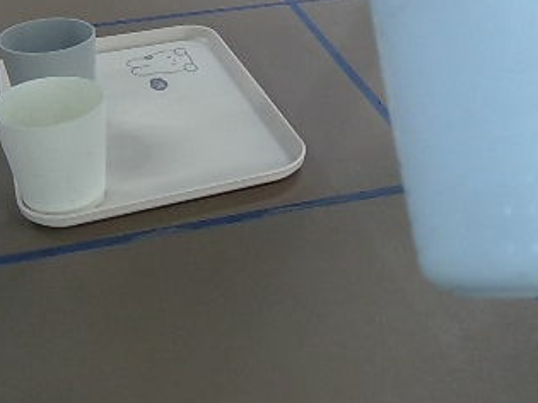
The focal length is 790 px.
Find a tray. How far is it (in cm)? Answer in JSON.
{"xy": [197, 128], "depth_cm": 67.5}
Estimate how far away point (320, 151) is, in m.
0.644
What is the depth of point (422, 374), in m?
0.437
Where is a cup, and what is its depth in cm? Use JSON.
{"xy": [48, 118], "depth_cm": 57.0}
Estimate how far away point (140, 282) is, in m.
0.507
